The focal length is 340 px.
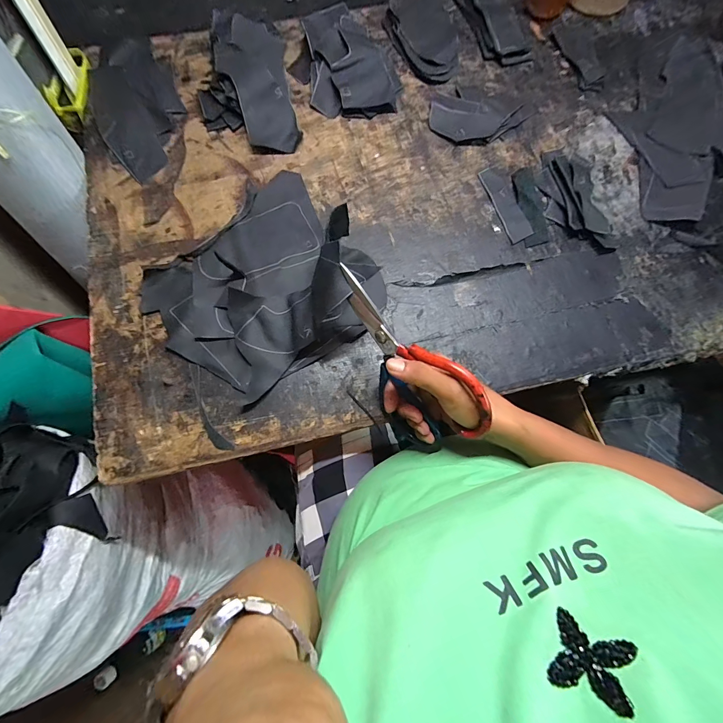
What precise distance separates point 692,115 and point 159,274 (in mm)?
719

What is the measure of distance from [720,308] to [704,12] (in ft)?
1.587

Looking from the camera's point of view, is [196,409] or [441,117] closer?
[196,409]

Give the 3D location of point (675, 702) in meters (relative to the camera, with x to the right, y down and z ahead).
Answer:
(0.127, 0.138, 0.139)

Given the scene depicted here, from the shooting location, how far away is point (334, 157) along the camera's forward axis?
0.461m

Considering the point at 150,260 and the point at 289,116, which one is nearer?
the point at 150,260

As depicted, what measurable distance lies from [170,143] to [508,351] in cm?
51.3

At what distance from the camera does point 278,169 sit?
0.455 m

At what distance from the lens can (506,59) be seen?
1.636 ft

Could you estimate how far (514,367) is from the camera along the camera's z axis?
1.289 ft

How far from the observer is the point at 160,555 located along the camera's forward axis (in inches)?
22.77

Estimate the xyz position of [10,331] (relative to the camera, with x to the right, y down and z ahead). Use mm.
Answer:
(-473, -40, 464)

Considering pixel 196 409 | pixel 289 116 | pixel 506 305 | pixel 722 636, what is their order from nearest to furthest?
1. pixel 722 636
2. pixel 196 409
3. pixel 506 305
4. pixel 289 116

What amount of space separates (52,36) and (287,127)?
0.316 m

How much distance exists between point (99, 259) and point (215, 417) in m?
0.242

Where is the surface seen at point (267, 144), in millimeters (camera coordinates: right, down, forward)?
(-124, -284, 452)

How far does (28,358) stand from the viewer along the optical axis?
0.449 meters

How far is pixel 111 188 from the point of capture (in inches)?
17.33

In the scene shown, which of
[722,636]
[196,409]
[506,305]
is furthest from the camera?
[506,305]

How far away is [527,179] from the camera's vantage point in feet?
1.494

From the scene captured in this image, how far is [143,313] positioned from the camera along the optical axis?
39.8 centimetres

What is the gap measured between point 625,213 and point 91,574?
0.812m

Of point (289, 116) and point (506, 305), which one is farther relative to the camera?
point (289, 116)
